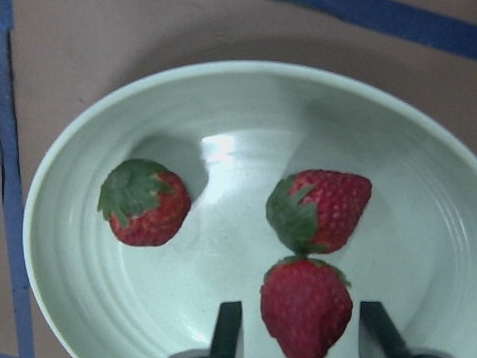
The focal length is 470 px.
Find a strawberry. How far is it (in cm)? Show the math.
Pixel: (143, 202)
Edges: (105, 180), (179, 227)
Size in the image = sqrt((179 - 105)^2 + (227 - 180)^2) = 88 px
Real size ≈ 3.1 cm
Distance from the camera = focal length * real size / size in the image = 470 * 3.1 / 88 = 16.6 cm
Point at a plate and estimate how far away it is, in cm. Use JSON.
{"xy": [437, 249], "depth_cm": 17.6}
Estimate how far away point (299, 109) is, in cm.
15.1
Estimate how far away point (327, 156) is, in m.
0.17
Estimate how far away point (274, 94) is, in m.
0.15
